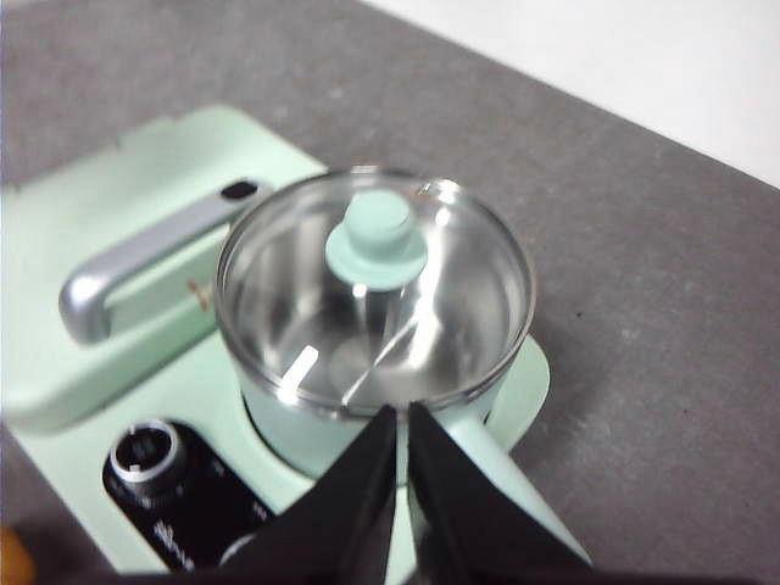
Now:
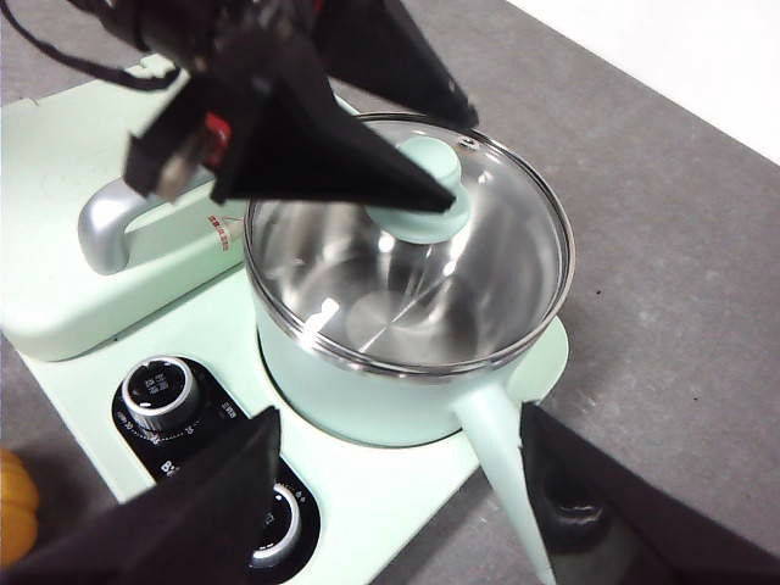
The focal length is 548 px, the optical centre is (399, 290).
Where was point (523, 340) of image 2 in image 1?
[495, 369]
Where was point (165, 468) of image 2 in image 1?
[158, 530]
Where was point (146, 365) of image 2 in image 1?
[133, 430]
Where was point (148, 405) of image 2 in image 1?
[137, 469]
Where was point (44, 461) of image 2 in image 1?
[43, 532]
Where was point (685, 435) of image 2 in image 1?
[678, 449]
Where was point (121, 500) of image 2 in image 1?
[118, 567]
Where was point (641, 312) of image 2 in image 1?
[623, 330]
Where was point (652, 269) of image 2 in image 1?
[630, 287]
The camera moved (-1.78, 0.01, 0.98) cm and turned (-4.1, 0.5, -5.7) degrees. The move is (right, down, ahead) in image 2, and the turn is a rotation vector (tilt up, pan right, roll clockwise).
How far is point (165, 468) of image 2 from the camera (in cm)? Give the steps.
In image 1: (158, 530)
Lens distortion: small
Corrected for the turn = (158, 530) rotated by (4.1, -0.5, 5.7) degrees = (139, 461)
Parallax in x = 139 - 165 = -26 px
Pixels from centre = 139 - 399 = -260 px
Depth = (focal length * move right - pixels from centre * move ahead) / parallax = (548 * (-1.78) - (-260) * 0.98) / (-26) = (-975.44 - (-254.8)) / (-26) = -720.64 / (-26) = 27.7 cm
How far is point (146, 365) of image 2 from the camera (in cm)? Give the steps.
In image 1: (133, 430)
Lens distortion: small
Corrected for the turn = (133, 430) rotated by (4.1, -0.5, 5.7) degrees = (120, 363)
Parallax in x = 120 - 146 = -26 px
Pixels from centre = 120 - 399 = -279 px
Depth = (focal length * move right - pixels from centre * move ahead) / parallax = (548 * (-1.78) - (-279) * 0.98) / (-26) = (-975.44 - (-273.42)) / (-26) = -702.02 / (-26) = 27.0 cm
